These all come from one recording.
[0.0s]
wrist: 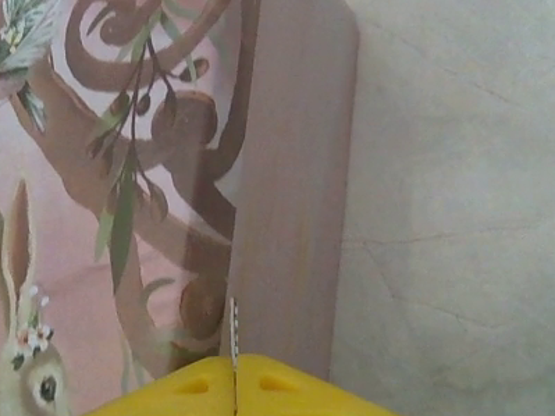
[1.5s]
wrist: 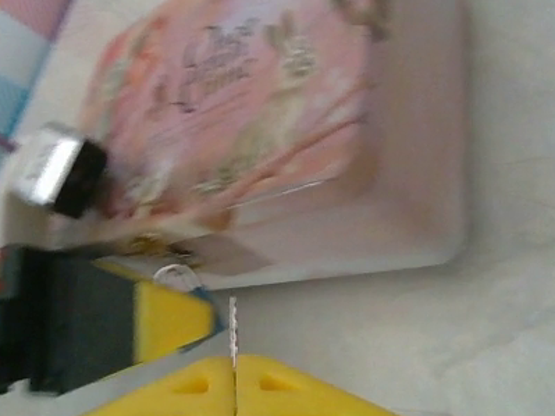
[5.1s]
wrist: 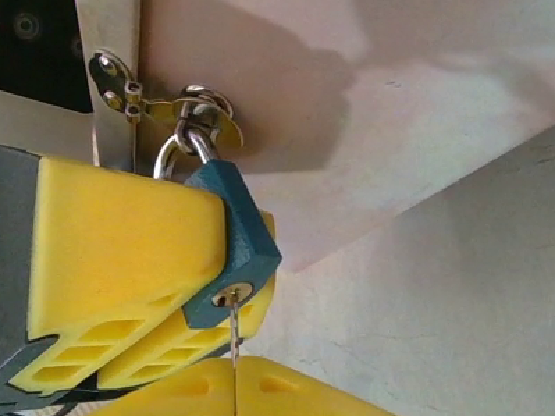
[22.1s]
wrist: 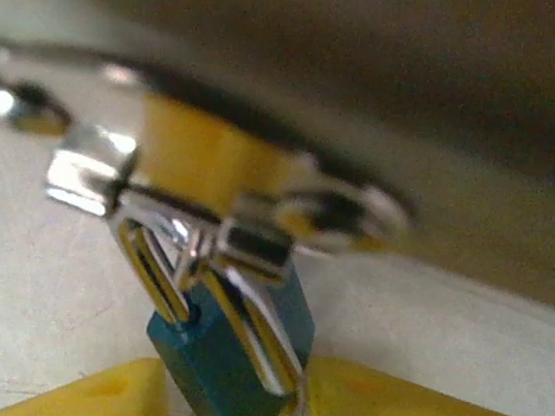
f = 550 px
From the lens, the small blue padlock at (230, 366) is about 3.4 inches away.
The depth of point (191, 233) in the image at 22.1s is 2.5 inches.
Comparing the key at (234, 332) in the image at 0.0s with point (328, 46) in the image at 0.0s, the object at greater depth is point (328, 46) in the image at 0.0s.
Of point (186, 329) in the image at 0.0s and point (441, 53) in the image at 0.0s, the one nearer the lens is point (186, 329) in the image at 0.0s.
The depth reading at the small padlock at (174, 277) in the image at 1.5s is 10.2 inches.
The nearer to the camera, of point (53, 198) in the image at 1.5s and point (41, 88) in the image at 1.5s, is point (53, 198) in the image at 1.5s.
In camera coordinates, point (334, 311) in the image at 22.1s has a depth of 4.0 inches.
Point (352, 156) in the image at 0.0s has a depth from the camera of 6.9 inches.
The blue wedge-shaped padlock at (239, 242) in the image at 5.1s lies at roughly 3.8 inches from the camera.
